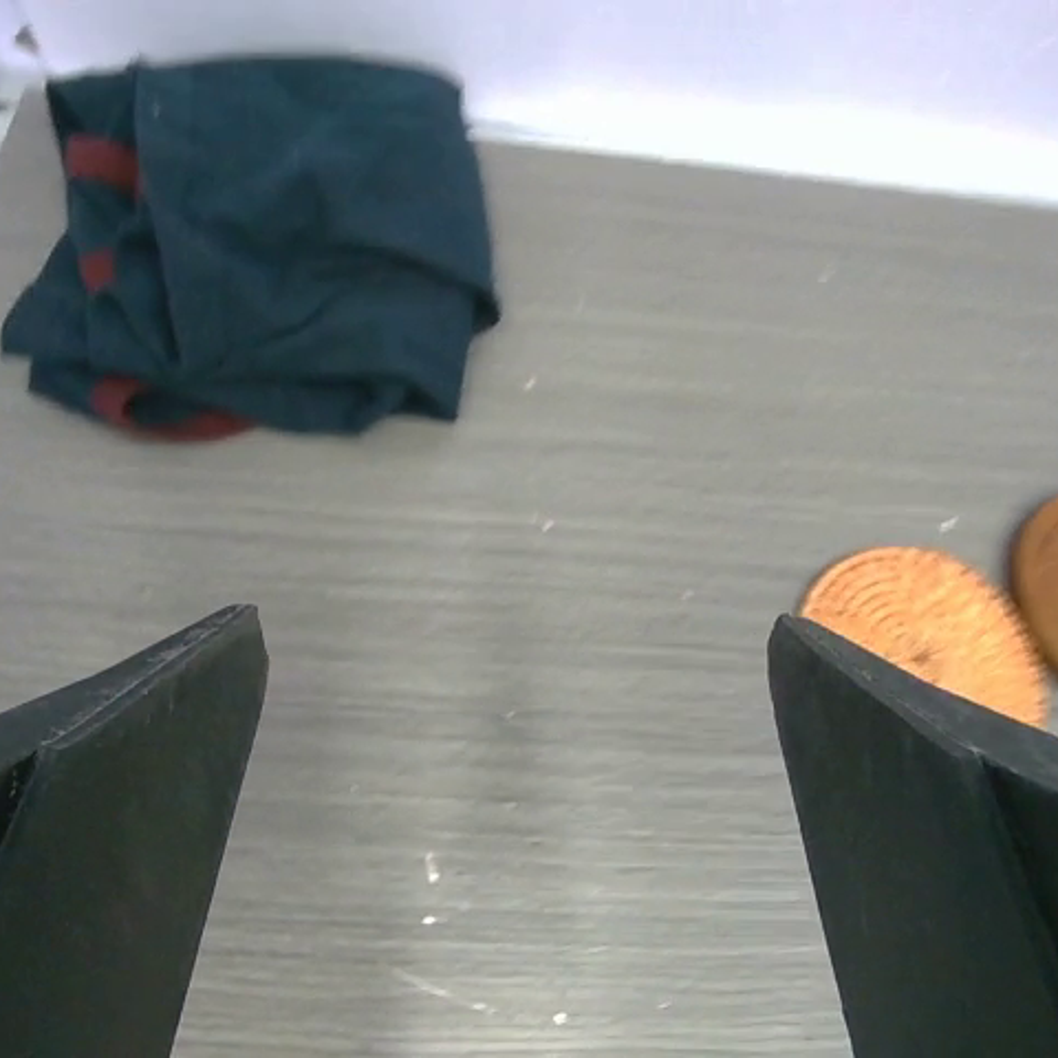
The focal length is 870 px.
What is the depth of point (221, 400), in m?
0.359
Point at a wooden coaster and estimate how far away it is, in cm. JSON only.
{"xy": [911, 605], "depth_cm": 36.7}
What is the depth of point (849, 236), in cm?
46.0
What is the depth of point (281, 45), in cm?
45.1
